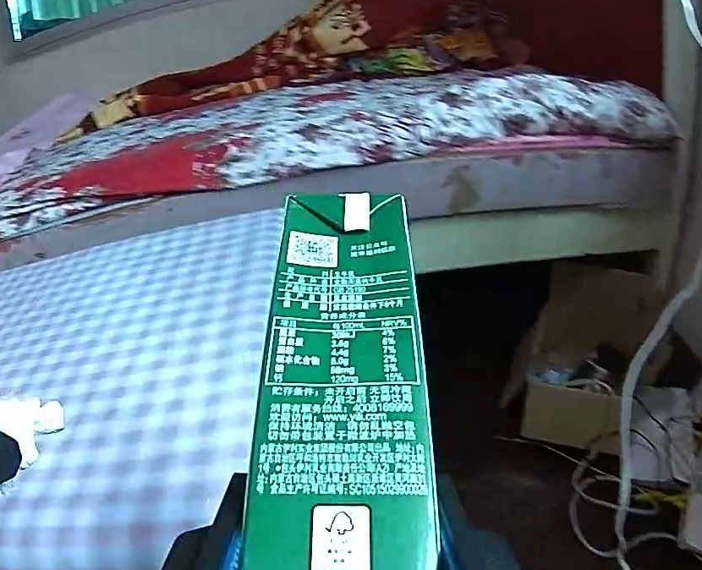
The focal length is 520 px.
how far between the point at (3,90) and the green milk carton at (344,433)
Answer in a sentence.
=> It's about 258.7 centimetres.
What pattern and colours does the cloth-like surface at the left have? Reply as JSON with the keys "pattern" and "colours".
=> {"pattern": "checked", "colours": ["blue", "white"]}
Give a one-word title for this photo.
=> Bedroom
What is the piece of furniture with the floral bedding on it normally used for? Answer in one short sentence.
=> It is normally used for sleeping on.
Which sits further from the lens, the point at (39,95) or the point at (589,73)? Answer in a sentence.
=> That would be the point at (39,95).
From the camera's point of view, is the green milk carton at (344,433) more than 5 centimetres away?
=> yes
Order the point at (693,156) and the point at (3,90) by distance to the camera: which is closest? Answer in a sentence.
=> The point at (693,156) is nearer the lens.
